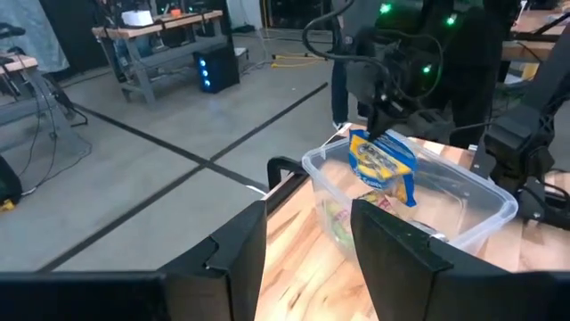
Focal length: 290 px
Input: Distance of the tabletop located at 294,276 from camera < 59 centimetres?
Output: Yes.
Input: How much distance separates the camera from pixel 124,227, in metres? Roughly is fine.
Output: I'd say 1.81 metres.
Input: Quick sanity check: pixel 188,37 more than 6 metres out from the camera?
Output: No.
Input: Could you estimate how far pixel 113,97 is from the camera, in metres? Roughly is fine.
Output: Roughly 3.86 metres from the viewpoint.
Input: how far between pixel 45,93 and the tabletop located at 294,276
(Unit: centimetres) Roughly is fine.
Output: Straight line: 281 centimetres.
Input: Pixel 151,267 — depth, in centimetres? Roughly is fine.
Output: Around 155 centimetres.
